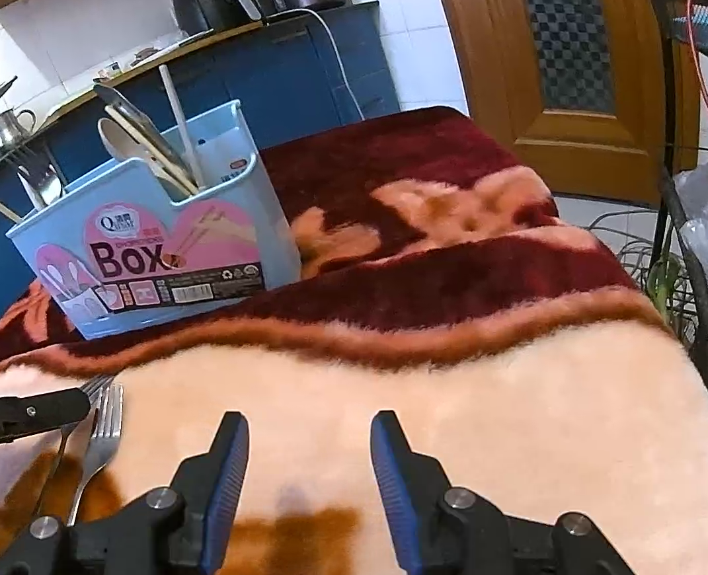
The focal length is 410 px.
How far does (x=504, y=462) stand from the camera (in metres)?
0.126

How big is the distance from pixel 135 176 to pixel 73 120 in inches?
26.70

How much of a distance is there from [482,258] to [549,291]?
1.70 inches

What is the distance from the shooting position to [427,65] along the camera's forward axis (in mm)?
1352

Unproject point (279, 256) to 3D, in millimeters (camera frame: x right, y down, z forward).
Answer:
(-45, -20, 248)

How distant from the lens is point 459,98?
138.5 cm

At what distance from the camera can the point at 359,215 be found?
293 millimetres

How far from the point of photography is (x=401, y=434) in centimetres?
10.5

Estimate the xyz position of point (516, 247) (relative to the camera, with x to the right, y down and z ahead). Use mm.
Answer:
(91, -23, 213)

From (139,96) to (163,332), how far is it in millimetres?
748

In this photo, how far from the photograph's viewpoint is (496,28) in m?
1.047

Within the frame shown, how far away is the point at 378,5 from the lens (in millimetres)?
1267

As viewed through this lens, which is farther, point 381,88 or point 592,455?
point 381,88

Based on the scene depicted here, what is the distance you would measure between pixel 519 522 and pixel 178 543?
0.235 feet

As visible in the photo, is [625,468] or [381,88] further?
[381,88]

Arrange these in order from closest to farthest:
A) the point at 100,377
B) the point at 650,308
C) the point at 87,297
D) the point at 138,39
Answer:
the point at 650,308, the point at 100,377, the point at 87,297, the point at 138,39

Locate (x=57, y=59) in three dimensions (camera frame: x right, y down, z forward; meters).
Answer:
(-0.906, -0.766, 0.882)

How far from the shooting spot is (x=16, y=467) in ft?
0.564

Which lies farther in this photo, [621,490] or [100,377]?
[100,377]

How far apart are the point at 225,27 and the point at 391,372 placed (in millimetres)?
1269

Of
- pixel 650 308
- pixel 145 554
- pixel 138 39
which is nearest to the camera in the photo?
pixel 145 554

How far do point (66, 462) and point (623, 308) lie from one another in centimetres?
30.0

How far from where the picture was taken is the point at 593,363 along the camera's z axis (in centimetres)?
14.5
